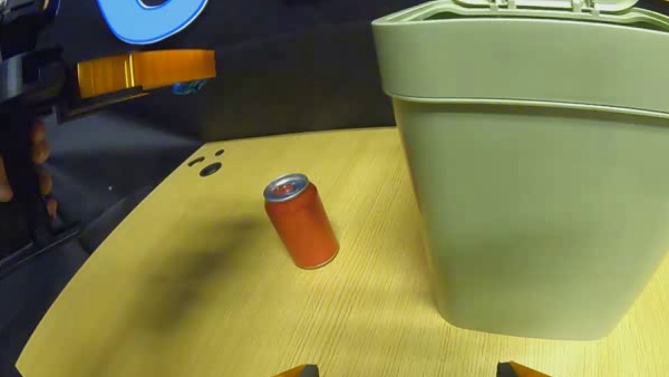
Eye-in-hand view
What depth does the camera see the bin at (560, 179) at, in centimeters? 14.8 centimeters.
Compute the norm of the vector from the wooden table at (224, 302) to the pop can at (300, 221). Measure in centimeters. 15.8 centimeters.
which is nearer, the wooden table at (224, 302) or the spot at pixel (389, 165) The wooden table at (224, 302).
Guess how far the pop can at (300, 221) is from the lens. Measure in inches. 15.1 inches.
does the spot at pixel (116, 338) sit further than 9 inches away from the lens Yes.
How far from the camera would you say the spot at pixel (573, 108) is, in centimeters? 12.3 centimeters.
